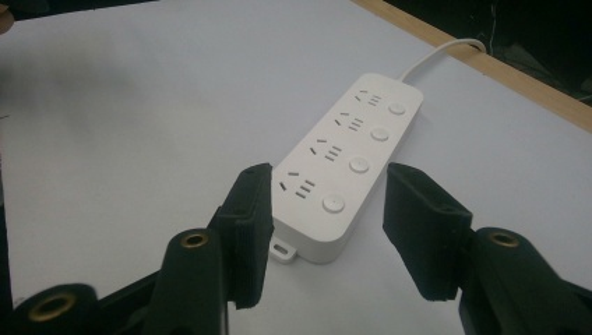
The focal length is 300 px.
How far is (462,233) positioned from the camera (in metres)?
0.07

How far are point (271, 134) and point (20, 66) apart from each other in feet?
0.98

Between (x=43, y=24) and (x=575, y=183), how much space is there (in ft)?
2.11

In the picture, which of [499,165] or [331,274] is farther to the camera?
[499,165]

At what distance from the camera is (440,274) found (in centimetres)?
7.5

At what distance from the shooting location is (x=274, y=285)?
19.9 cm

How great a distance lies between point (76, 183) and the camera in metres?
0.24

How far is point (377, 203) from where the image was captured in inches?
9.72

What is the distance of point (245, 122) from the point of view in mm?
302

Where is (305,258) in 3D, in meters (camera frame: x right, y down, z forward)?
(0.007, 0.064, 0.211)

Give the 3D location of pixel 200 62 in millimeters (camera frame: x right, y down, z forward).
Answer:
(-116, -128, 369)

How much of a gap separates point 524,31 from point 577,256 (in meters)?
1.94

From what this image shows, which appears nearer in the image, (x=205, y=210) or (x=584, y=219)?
(x=205, y=210)

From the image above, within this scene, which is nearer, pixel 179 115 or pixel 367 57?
pixel 179 115

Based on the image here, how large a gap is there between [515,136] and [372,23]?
274 millimetres

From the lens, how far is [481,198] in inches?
10.12

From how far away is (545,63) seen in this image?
1.59 m

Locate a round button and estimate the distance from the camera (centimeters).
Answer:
[334, 204], 20.3 centimeters
